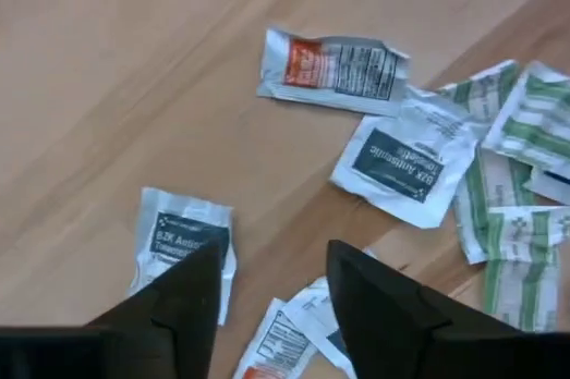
Would the green-and-white strip packet at pixel (537, 134) have to move leftward in the picture to reach its centre?

Yes

For a narrow frame that holds only half the photo, left or right, which half should go in so the green-and-white strip packet at pixel (537, 134) is excluded?

Left

